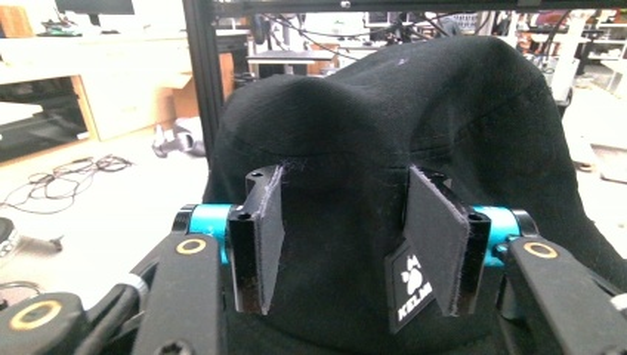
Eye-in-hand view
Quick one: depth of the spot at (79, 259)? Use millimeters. 1416 millimeters
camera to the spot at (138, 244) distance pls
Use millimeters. 1522 millimeters
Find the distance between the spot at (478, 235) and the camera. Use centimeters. 7.5 centimeters
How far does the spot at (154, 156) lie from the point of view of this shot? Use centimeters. 256.2 centimeters
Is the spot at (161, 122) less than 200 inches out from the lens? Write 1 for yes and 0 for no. 1
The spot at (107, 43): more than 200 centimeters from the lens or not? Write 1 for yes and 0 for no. 1
